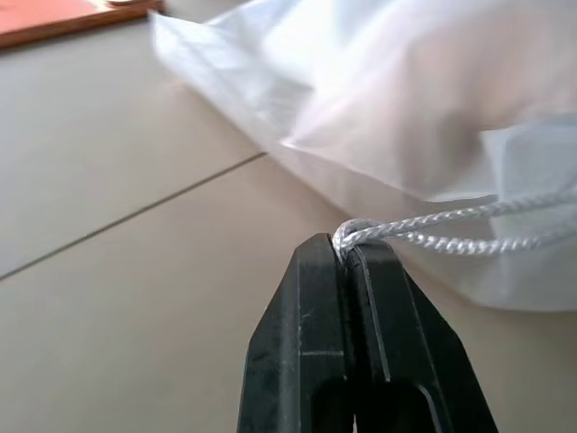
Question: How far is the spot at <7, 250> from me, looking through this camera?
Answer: 17.2 centimeters.

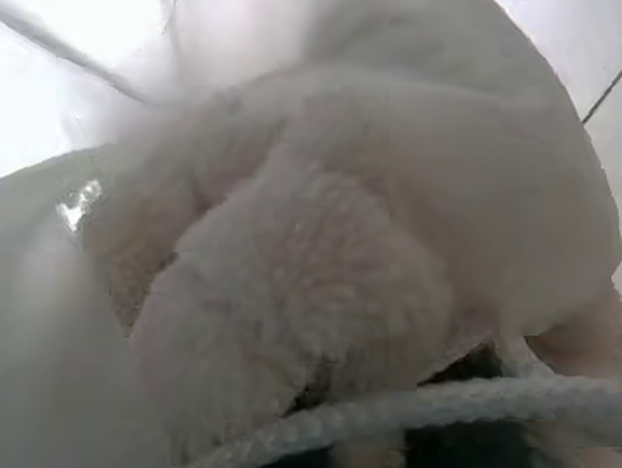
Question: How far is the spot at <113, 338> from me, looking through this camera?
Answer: 6.7 centimeters.

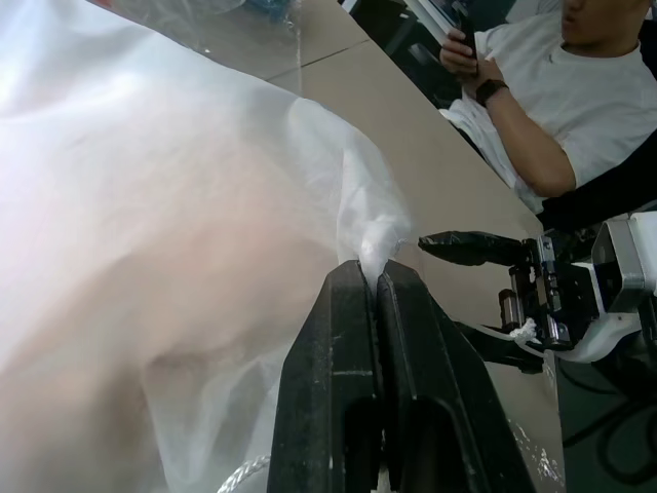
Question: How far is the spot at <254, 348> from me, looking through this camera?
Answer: 10.7 centimeters.

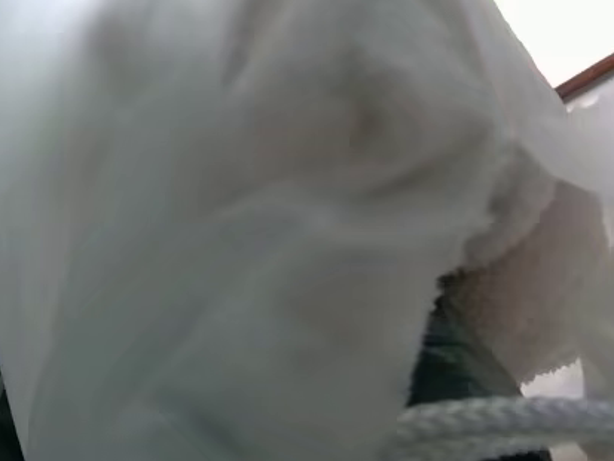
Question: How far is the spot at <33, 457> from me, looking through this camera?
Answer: 7.0 centimeters.

